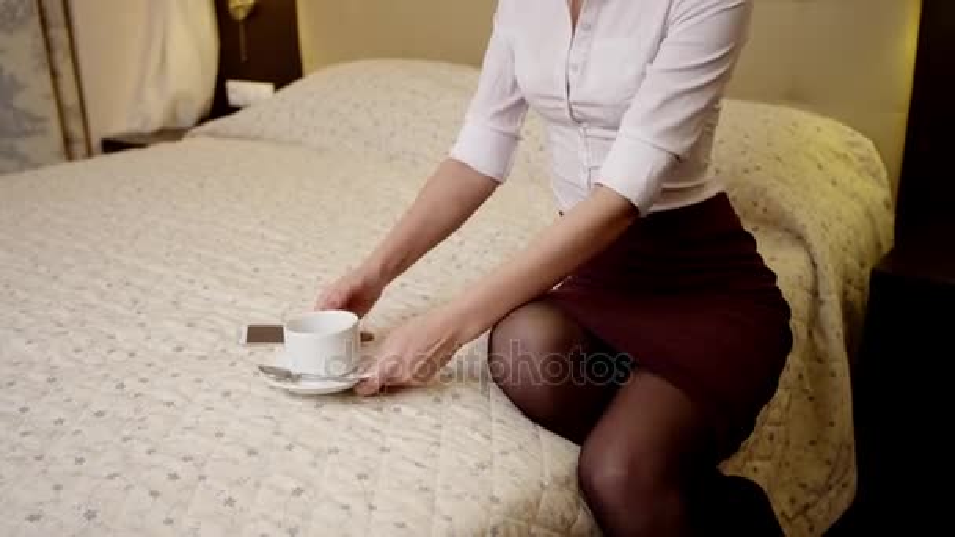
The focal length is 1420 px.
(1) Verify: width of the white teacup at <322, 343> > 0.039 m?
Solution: yes
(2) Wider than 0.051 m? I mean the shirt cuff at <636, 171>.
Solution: yes
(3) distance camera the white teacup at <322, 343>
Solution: 1.95 m
